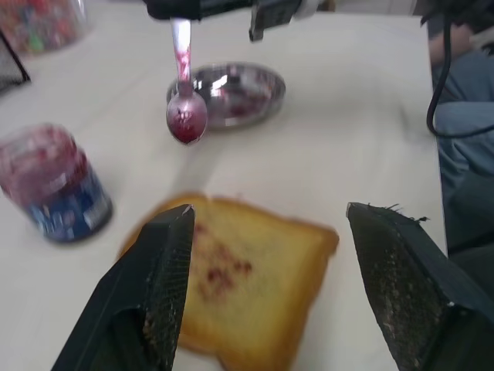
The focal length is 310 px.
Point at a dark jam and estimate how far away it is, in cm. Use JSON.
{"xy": [49, 178], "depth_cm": 19.8}
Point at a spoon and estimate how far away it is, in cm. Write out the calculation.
Pixel: (186, 111)
Edge pixels: (187, 20), (187, 144)
Apparent size = 144 - 20 = 124 px
Real size ≈ 8.7 cm
Depth = focal length · real size / apparent size = 310 · 8.7 / 124 = 21.8 cm
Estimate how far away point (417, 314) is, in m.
0.063
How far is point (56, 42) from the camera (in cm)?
52.6
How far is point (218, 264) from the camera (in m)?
0.199
